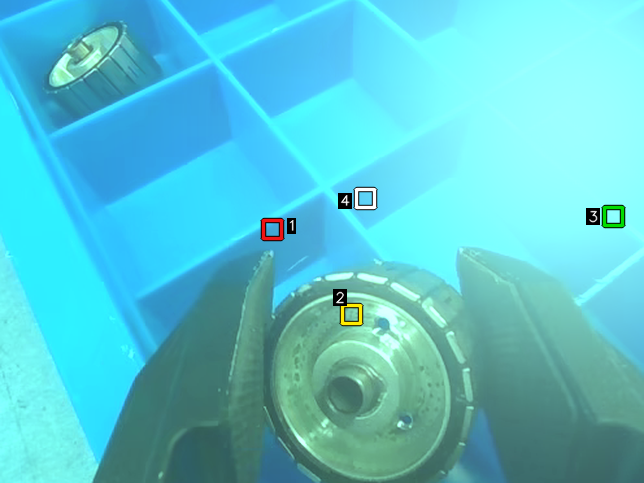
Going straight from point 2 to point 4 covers 57 mm.
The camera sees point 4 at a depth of 139 mm.
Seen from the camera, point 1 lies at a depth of 121 mm.
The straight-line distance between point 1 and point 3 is 79 mm.
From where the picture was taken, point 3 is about 117 mm away.
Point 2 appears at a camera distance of 88 mm.
